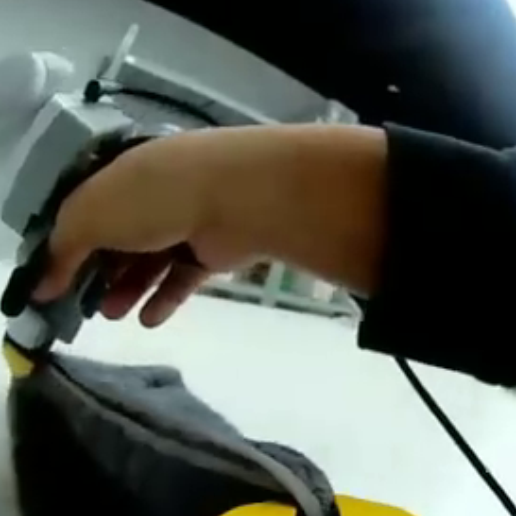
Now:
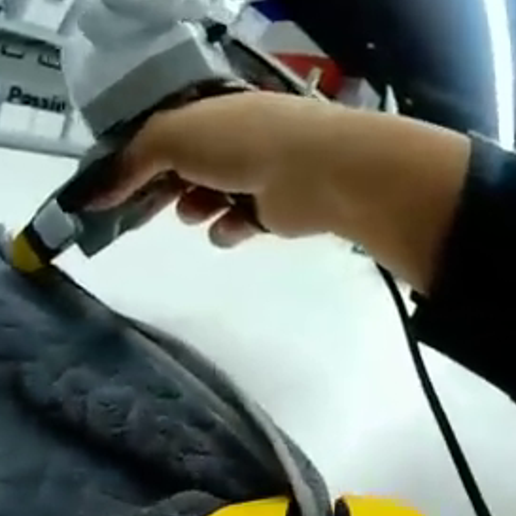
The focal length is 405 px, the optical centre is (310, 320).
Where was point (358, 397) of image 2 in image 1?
[510, 469]
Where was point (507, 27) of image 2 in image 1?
out of view
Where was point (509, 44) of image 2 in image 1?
out of view
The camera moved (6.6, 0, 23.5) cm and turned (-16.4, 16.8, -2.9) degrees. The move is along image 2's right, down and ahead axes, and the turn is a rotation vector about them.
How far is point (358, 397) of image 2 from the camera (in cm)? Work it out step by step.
In image 1: (510, 469)
Lens distortion: too large to triangulate
Estimated depth ~ 28.4 cm
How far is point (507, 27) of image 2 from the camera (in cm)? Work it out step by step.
In image 1: out of view, so can't triangulate
Estimated depth ~ 198.0 cm
